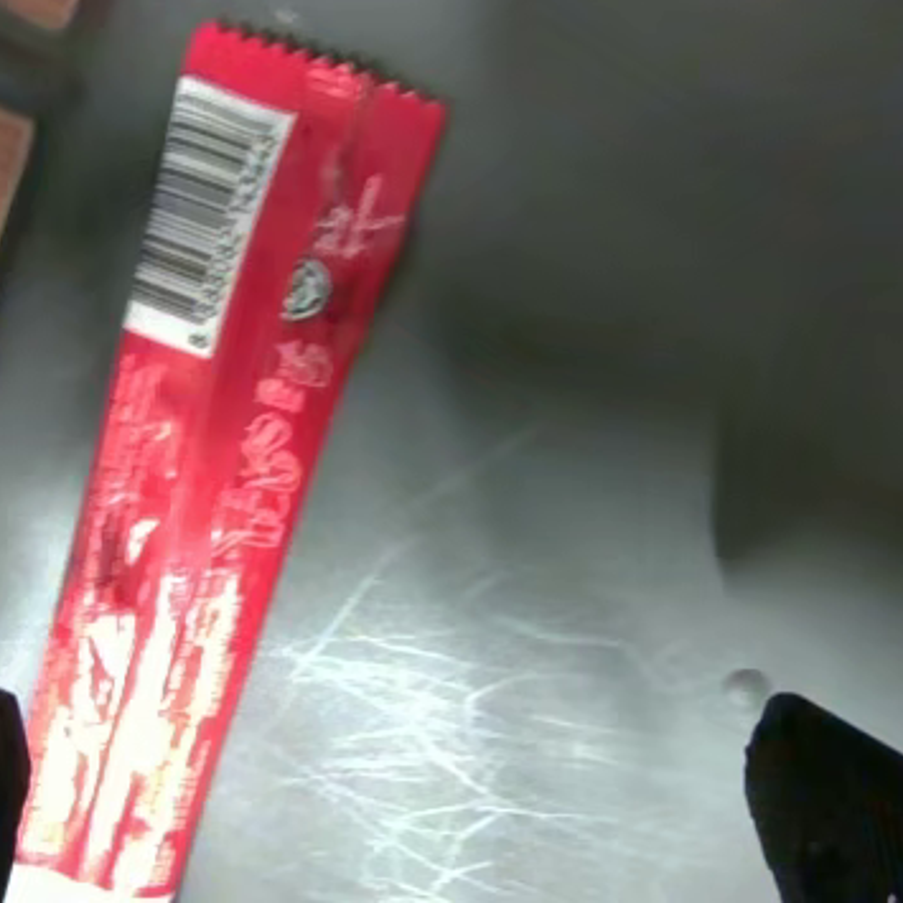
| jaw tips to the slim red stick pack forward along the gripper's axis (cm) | 4.4 |
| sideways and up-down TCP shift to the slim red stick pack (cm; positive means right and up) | [-0.9, 6.0] |
